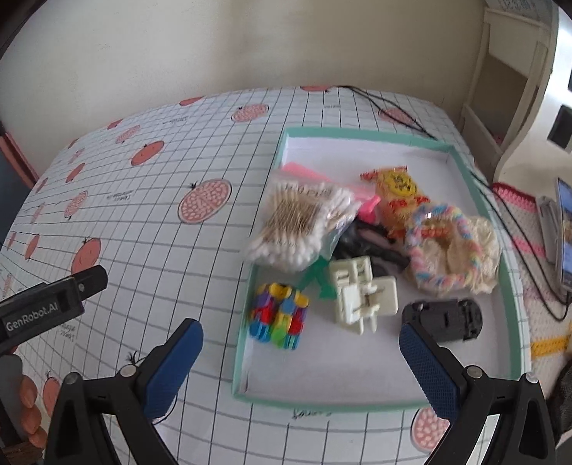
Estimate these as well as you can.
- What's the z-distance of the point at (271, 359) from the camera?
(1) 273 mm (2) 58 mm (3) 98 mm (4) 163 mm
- 4
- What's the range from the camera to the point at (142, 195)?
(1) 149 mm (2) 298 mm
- 2
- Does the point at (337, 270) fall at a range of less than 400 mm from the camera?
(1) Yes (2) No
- 1
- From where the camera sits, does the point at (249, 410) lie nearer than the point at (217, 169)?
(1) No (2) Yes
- 2
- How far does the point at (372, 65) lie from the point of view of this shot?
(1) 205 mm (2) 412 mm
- 2
